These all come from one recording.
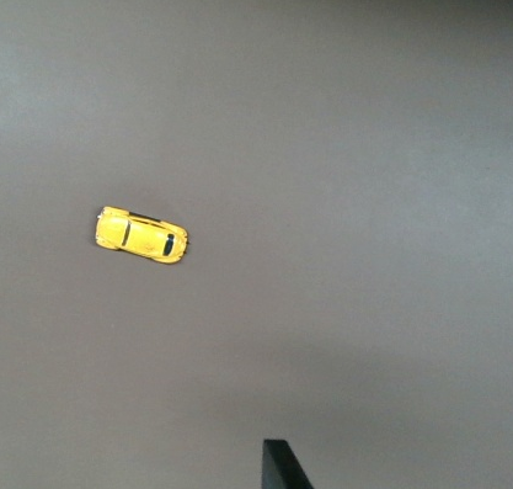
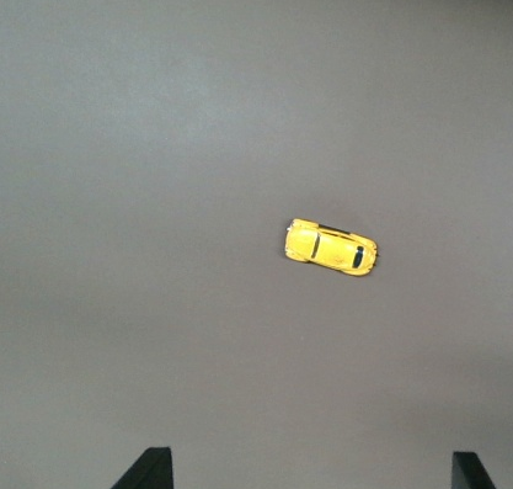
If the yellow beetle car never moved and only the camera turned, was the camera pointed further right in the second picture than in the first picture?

No

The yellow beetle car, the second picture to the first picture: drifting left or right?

Left

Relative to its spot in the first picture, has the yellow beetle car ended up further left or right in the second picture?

Right

